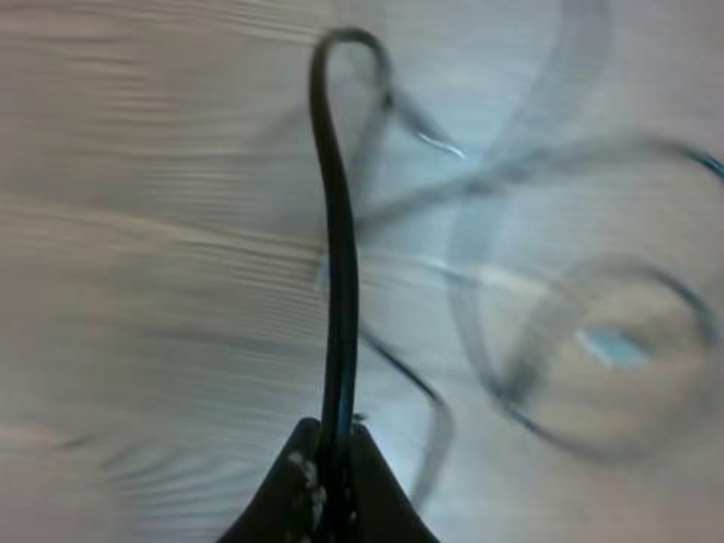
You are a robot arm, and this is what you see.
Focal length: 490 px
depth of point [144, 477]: 34.6cm.
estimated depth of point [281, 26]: 30.8cm.
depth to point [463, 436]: 34.2cm.
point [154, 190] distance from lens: 32.0cm.
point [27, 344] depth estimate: 33.3cm.
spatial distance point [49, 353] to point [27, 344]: 1.6cm.
